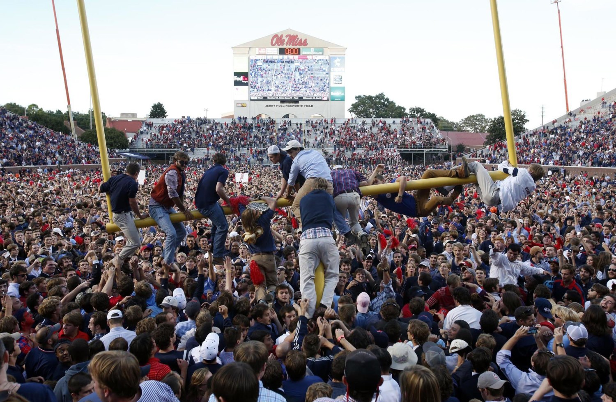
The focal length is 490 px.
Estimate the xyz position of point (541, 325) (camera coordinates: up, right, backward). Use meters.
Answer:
(-1.24, 2.34, -4.88)

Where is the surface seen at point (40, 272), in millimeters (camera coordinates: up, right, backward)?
(-1075, -4049, -7375)

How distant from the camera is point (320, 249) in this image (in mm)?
5094

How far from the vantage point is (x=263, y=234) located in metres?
6.40

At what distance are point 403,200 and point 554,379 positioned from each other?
11.7 feet

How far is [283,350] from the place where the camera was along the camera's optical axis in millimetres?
4348

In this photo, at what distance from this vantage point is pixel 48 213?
12648 mm

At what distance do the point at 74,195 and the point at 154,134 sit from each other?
129 feet

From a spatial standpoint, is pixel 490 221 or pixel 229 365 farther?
pixel 490 221

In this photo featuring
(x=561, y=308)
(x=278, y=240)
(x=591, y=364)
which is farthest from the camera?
(x=278, y=240)

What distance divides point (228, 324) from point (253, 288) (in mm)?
1730

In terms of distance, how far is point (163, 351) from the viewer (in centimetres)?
419

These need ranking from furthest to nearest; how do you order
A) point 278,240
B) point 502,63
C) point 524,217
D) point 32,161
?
point 32,161 → point 524,217 → point 278,240 → point 502,63

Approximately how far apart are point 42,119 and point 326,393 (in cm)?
7892

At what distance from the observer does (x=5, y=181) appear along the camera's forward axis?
80.5ft

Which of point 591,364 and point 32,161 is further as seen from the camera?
point 32,161

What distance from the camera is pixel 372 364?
2756mm

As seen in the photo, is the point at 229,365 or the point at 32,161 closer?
the point at 229,365

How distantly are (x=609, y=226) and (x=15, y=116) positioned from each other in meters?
45.7

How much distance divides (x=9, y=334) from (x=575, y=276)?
6971mm

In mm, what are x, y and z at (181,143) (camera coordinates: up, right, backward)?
(6404, -14065, -54281)

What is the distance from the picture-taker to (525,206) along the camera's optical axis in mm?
15164

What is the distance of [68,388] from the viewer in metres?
3.45
